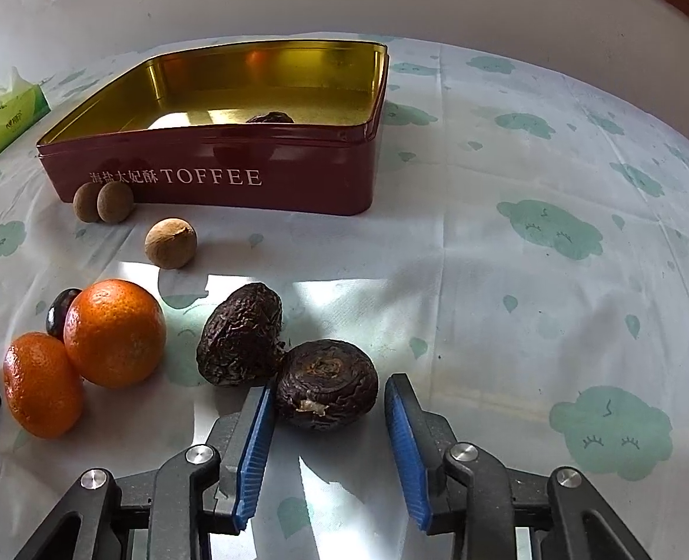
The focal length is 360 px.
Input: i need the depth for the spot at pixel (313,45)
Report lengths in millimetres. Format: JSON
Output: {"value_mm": 264}
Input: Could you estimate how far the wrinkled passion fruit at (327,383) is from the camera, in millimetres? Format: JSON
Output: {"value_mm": 107}
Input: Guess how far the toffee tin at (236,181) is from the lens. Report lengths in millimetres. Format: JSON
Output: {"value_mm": 176}
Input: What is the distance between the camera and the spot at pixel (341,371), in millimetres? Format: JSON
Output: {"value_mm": 110}
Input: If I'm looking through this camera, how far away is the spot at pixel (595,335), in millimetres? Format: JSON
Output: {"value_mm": 141}
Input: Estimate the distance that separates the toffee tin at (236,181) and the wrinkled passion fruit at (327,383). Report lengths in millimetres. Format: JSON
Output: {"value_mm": 118}
